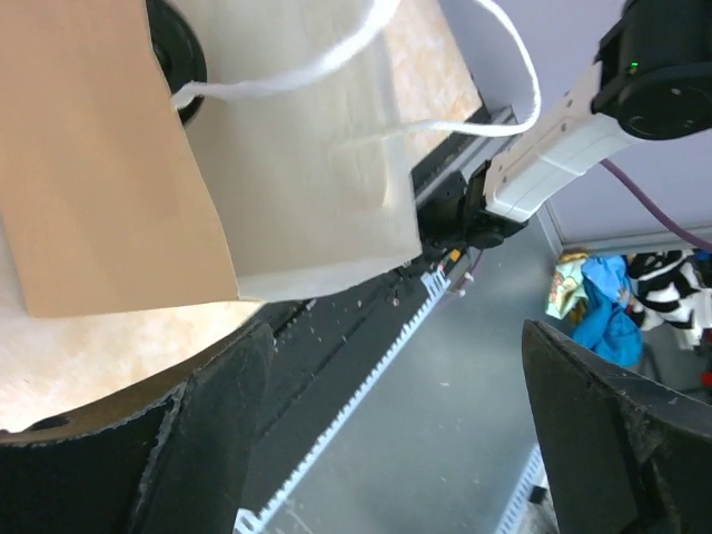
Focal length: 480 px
For the spot at pixel 38,246 versus the spot at pixel 461,293, closer to the camera is the spot at pixel 38,246.
The photo places the spot at pixel 325,314 at a depth of 53.5cm.
The spot at pixel 348,387 is more remote from the camera than the spot at pixel 135,477 by 46.8cm.
